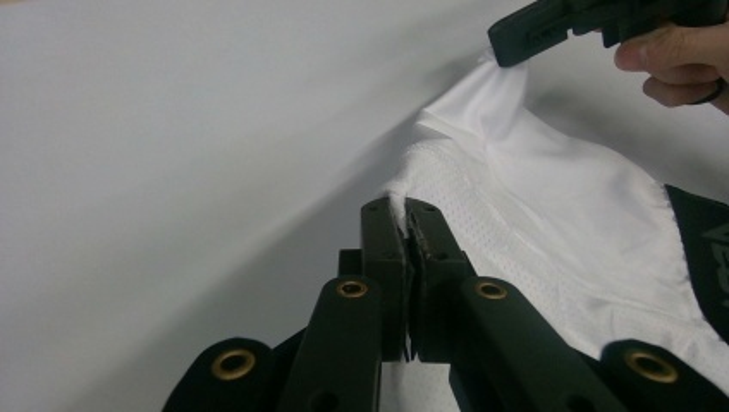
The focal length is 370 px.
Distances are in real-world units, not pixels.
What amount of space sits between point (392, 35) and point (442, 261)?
25.2 centimetres

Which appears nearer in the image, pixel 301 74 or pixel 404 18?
pixel 301 74

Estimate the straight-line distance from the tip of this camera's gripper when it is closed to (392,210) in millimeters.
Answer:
9

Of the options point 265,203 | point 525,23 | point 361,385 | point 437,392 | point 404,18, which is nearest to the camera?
point 361,385

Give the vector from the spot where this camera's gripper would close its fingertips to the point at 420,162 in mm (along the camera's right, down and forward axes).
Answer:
(18, -29, 69)

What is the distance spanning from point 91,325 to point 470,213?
0.165m

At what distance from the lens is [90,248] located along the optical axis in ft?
0.468

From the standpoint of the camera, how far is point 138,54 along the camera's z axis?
0.688 ft

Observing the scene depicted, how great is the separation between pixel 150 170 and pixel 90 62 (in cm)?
8.5

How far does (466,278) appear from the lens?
0.250 ft

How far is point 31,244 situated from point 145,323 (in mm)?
53

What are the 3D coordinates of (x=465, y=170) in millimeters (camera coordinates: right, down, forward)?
(56, -20, 207)

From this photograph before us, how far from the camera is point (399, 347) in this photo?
82mm

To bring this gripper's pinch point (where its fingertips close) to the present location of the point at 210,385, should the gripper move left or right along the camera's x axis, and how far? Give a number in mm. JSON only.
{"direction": "left", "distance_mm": 32}

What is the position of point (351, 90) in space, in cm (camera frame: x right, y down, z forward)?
(-0.8, -7.3, 23.5)

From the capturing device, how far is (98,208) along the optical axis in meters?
0.152

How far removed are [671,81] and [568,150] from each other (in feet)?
0.235

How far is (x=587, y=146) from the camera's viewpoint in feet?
0.830

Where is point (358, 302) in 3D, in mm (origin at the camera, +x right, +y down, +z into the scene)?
(-1, 18, 69)

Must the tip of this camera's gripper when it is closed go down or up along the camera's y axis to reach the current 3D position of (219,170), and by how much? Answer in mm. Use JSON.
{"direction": "up", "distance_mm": 24}

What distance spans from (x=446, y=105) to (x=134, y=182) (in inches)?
6.69

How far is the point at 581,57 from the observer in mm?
355

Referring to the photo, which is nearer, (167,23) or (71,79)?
(71,79)

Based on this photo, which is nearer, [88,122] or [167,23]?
[88,122]

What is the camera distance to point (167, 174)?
0.168 meters

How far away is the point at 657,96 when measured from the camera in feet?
0.816

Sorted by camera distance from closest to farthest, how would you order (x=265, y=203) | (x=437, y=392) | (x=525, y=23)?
(x=437, y=392)
(x=265, y=203)
(x=525, y=23)
